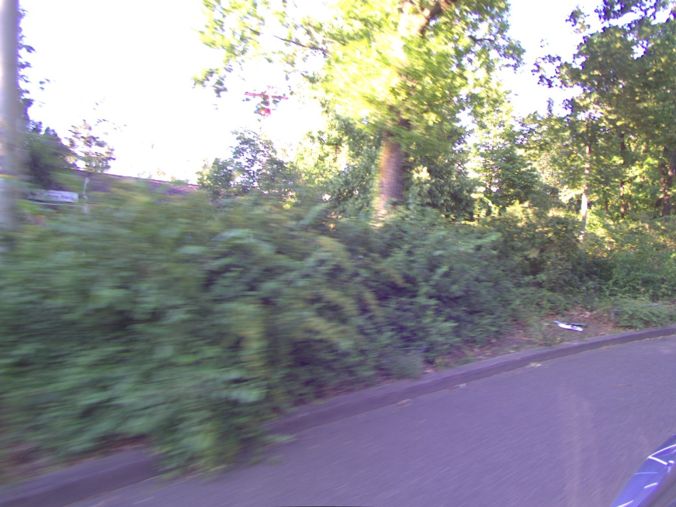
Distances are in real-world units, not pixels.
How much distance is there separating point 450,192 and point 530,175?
38.6ft

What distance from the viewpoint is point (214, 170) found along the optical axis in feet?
80.4

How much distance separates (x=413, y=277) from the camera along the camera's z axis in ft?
18.4

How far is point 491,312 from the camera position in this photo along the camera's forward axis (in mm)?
6541

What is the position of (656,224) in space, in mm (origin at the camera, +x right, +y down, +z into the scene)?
(9763, -859, 13195)

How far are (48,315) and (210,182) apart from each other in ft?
78.4

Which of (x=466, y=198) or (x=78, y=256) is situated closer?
(x=78, y=256)

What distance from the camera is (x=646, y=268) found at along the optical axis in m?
10.5

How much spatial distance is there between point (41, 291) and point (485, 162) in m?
30.4

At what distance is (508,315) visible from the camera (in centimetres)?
677

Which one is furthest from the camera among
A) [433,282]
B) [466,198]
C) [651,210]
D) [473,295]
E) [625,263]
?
[466,198]

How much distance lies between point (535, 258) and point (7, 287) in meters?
8.77

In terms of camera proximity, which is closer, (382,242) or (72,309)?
(72,309)

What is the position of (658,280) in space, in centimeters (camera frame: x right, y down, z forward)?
(810, 65, 1087)

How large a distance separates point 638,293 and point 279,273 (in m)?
9.74

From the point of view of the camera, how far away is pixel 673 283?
435 inches

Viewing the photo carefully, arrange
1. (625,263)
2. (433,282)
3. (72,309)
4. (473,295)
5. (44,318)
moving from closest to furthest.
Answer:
(72,309), (44,318), (433,282), (473,295), (625,263)

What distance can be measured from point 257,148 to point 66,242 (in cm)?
259

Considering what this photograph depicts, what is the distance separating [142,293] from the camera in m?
3.22

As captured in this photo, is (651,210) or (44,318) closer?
(44,318)

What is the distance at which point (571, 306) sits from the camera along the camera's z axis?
8655 mm

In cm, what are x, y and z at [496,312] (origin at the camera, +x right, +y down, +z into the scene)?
(244, 87, 656)

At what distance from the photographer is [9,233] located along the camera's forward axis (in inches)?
154
